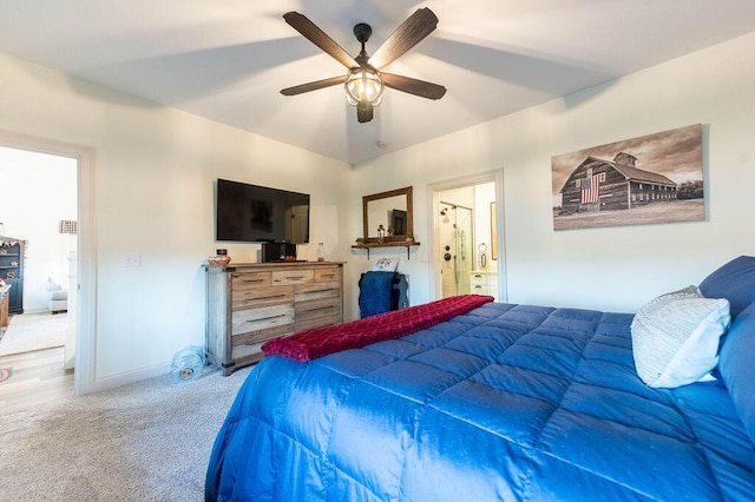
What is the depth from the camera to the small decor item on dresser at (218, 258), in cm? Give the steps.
Opposite edges: (207, 259), (231, 259)
Physical size across the line of sight ≈ 23.6 cm
Apparent size = 231 - 207 = 24 px
Focal length ≈ 310 px
Distance = focal length · physical size / apparent size = 310 · 23.6 / 24 = 304.8 cm
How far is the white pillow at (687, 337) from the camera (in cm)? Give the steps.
Opposite edges: (680, 289), (680, 386)
Physical size across the line of sight ≈ 28.3 cm
Apparent size = 386 - 289 = 97 px
Distance = focal length · physical size / apparent size = 310 · 28.3 / 97 = 90.4 cm
